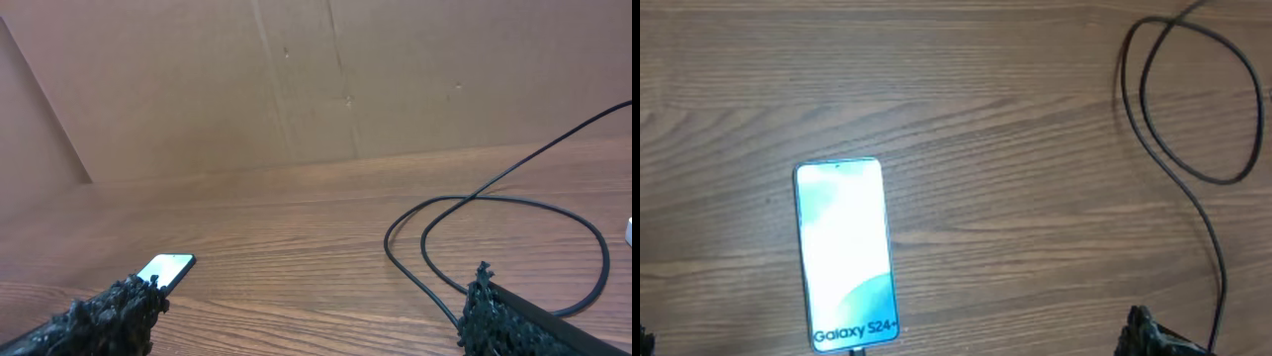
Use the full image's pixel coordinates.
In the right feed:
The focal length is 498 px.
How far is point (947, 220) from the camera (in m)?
0.46
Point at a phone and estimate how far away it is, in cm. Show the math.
Position in the image: (843, 254)
Endpoints: (835, 160), (856, 347)
Apparent size = sqrt((856 - 835)**2 + (347 - 160)**2) = 188 px
Real size ~ 15.8 cm
Distance = focal length * real size / apparent size = 498 * 15.8 / 188 = 41.9 cm
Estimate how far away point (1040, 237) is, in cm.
48.2
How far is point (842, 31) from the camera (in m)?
0.46
